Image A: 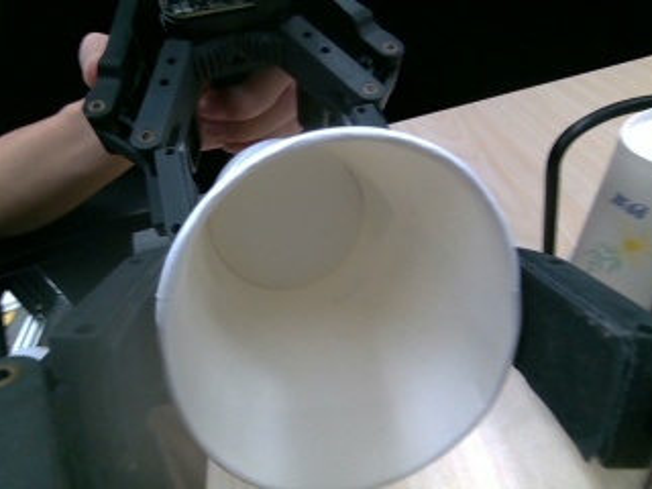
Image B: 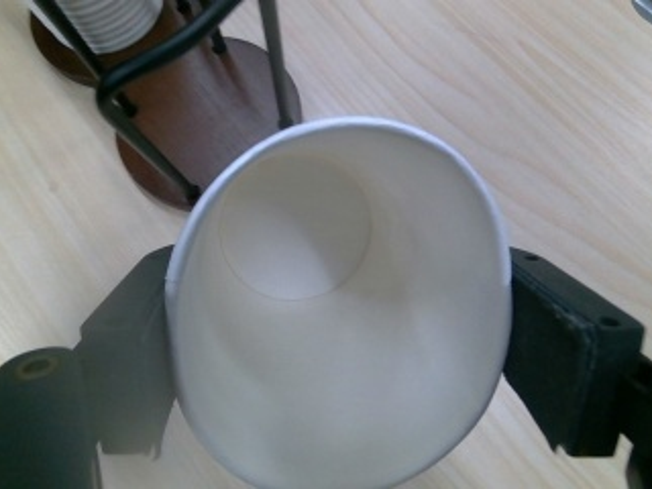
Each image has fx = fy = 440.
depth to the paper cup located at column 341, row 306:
0.144m
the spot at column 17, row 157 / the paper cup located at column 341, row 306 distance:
0.230m
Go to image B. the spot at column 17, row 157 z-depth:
0.253m
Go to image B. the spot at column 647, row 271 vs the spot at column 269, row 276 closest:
the spot at column 269, row 276
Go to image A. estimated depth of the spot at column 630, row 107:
0.202m
